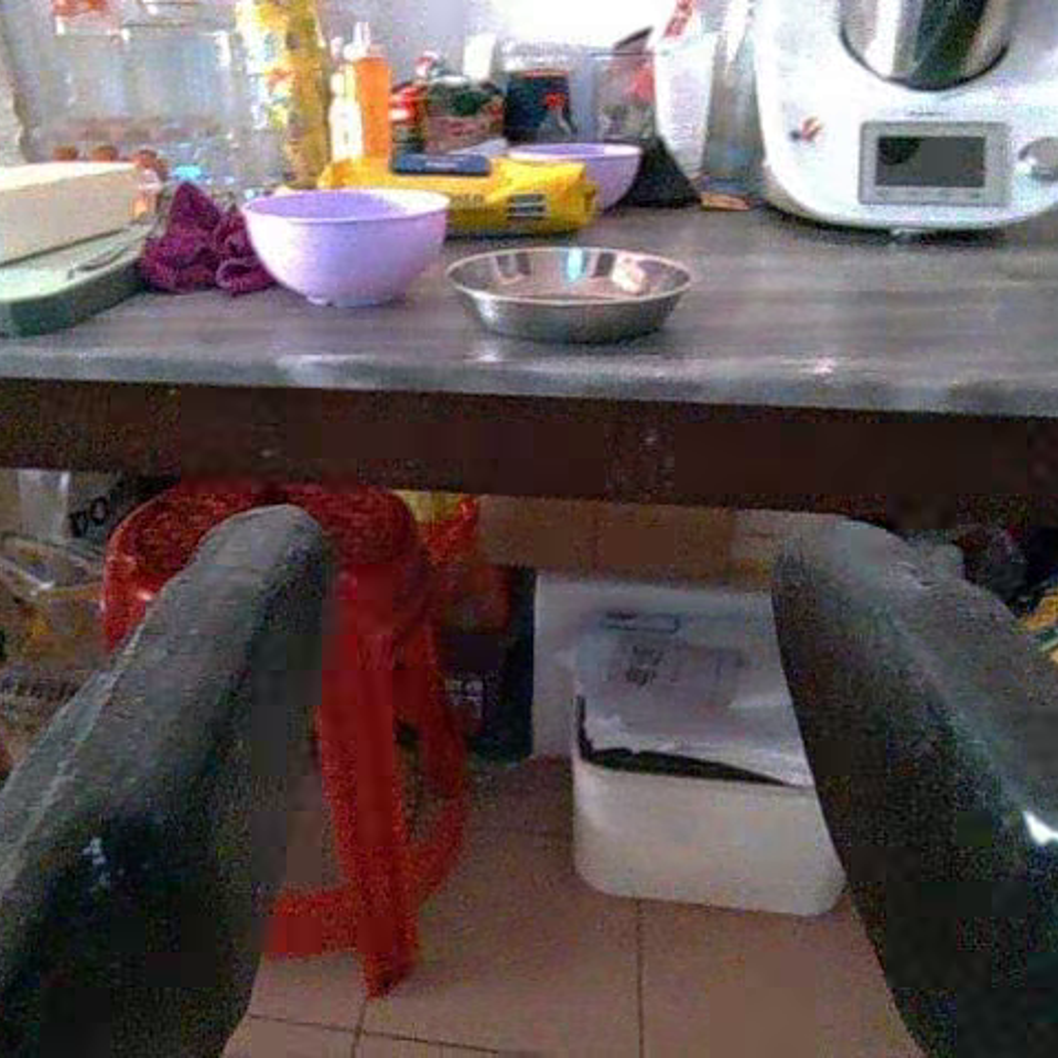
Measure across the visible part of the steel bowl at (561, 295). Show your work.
Actual size ≈ 12.4 cm
Endpoints: (463, 295), (679, 295)
Size in pixels = 679 − 463 = 216 px
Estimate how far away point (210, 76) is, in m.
1.047
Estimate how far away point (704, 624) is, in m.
1.035
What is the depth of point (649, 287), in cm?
57.2
